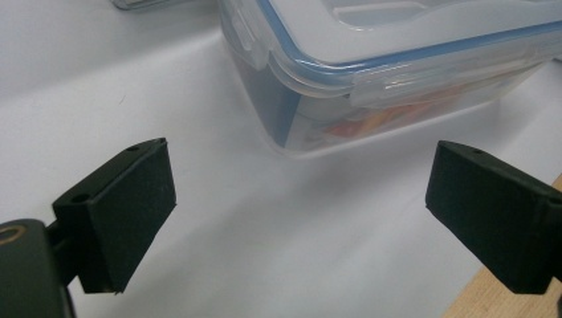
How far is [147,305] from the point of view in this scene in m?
0.12

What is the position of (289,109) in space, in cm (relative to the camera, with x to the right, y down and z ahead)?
(0.4, -2.3, 13.4)

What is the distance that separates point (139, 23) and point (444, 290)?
239 millimetres

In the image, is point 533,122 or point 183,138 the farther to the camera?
point 533,122

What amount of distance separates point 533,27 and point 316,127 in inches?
4.39

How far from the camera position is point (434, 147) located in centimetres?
17.8

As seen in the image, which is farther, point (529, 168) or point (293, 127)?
point (529, 168)

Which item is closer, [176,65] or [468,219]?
[468,219]

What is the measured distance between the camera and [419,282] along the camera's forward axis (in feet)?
0.45

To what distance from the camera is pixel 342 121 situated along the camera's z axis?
14.5 cm

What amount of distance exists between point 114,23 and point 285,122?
0.14 meters

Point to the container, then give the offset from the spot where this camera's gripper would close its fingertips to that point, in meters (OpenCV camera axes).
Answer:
(370, 73), offset (0.024, -0.034, -0.004)

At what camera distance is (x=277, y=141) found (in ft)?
0.52

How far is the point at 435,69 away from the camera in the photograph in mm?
119

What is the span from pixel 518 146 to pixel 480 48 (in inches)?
4.26

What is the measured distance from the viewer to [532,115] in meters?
0.21

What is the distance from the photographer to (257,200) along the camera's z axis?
144 mm

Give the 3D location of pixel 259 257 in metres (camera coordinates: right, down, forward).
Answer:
(-0.010, 0.045, 0.131)
